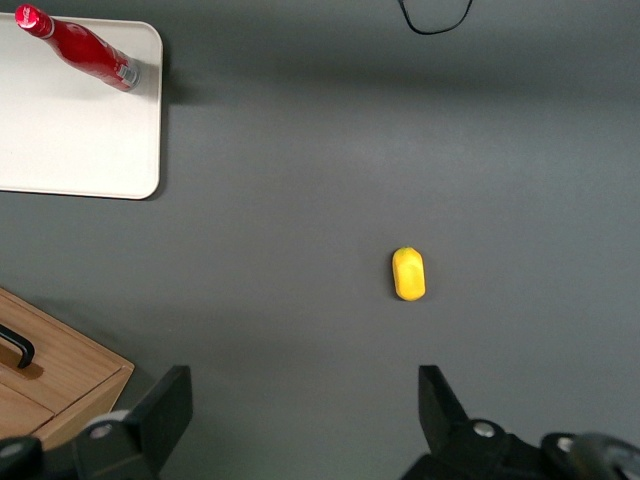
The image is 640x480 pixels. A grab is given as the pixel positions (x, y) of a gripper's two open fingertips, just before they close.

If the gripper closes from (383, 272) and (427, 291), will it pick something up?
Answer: Yes

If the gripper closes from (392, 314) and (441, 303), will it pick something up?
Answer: No

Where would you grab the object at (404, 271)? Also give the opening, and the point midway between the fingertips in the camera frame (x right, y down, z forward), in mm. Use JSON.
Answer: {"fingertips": [[386, 275], [425, 270]], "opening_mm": 62, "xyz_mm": [127, 51, 605]}

